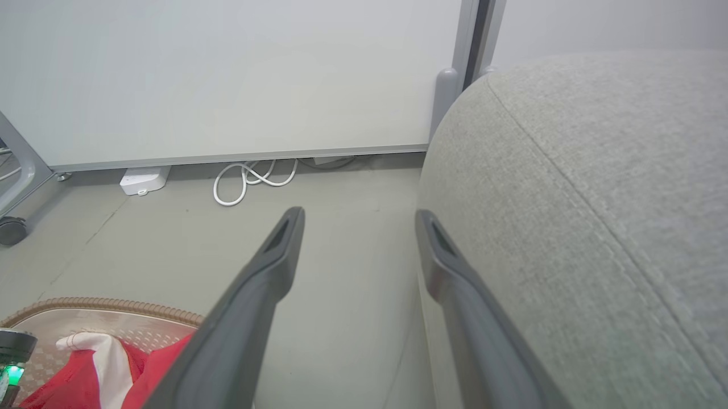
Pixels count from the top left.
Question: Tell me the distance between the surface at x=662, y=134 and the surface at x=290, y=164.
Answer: ~69.4 centimetres

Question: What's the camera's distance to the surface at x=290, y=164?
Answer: Around 73.1 centimetres.

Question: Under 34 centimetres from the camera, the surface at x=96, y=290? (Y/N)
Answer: N

